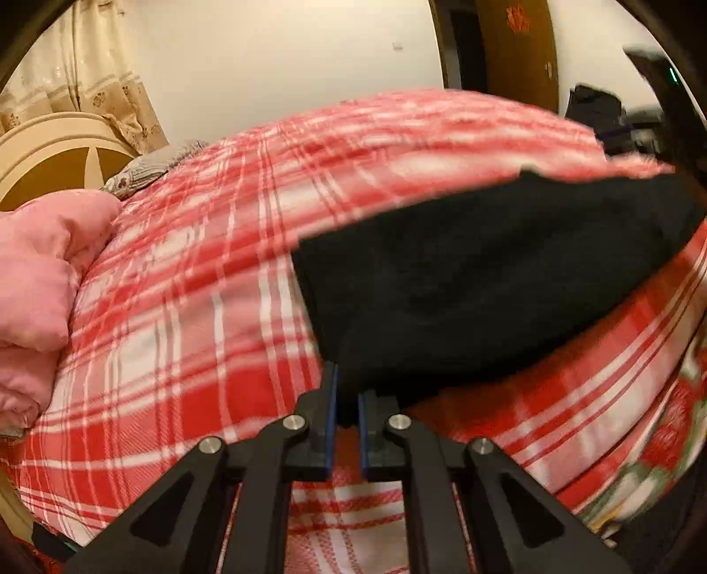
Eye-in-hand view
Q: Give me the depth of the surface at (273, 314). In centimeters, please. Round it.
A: About 17 cm
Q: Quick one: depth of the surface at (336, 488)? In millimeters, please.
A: About 106 mm
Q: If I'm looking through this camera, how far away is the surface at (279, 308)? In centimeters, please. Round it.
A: About 17 cm
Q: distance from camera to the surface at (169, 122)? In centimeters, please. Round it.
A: About 127 cm
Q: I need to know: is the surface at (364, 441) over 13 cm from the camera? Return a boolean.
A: False
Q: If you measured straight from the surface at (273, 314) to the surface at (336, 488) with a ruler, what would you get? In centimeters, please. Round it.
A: About 11 cm
